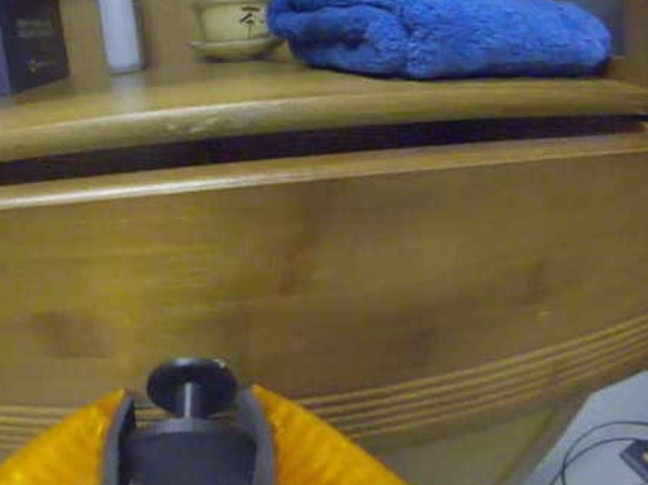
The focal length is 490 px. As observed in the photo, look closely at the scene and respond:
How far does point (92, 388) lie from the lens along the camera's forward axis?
0.153 m

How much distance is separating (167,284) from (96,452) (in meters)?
0.063

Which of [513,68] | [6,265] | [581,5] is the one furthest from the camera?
[581,5]

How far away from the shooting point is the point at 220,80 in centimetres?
26.1

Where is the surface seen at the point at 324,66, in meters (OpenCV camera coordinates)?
(0.005, -0.125, 0.291)

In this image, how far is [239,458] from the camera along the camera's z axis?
0.392 feet

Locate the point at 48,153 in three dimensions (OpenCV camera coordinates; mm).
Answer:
(-104, -39, 165)

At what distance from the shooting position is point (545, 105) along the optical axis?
0.701ft

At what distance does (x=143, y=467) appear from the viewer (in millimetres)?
112

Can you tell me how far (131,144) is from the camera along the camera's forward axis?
0.171m

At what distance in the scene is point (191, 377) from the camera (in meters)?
0.151

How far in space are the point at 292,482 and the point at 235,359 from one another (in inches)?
2.76

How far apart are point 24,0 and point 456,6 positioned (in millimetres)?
359

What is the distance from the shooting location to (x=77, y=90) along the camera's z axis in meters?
0.283

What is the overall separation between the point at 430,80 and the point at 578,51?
105 millimetres

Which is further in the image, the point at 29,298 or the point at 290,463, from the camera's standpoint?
the point at 29,298

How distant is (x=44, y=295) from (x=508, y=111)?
8.21 inches

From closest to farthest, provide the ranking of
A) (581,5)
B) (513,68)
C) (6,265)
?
(6,265) < (513,68) < (581,5)

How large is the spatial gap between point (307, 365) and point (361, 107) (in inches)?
4.52

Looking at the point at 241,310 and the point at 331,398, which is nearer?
the point at 241,310

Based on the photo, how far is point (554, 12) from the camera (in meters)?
0.234

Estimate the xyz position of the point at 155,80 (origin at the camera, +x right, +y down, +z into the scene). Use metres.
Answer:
(-0.106, -0.122, 0.291)

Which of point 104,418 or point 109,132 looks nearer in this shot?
point 104,418
